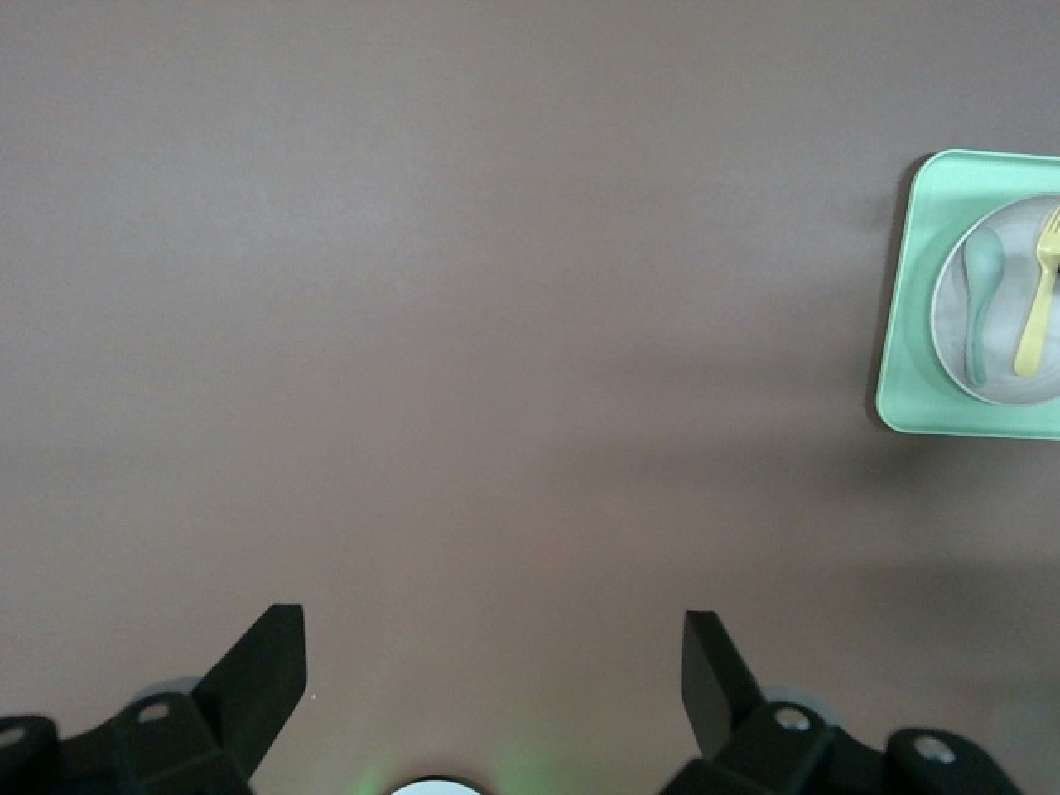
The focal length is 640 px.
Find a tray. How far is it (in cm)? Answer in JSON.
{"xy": [963, 186], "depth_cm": 59.1}
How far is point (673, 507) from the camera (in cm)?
64.0
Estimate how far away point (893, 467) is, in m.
0.65
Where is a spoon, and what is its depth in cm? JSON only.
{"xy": [984, 252], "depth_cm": 59.8}
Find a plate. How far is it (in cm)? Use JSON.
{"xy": [1017, 222], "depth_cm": 59.5}
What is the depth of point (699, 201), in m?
0.58
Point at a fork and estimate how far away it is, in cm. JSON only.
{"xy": [1029, 355], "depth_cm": 62.0}
